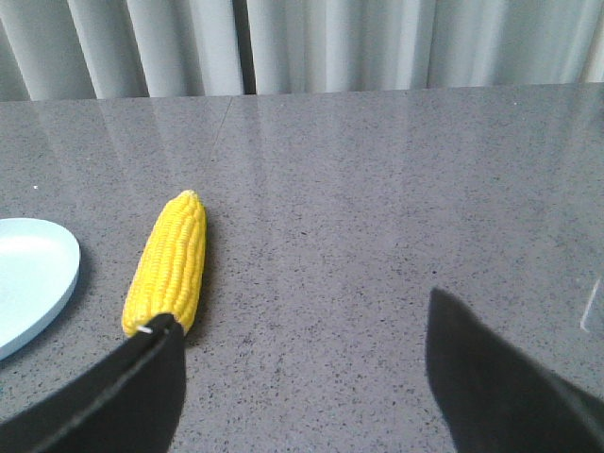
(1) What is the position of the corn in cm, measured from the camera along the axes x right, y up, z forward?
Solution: (-9.6, -4.9, 33.8)
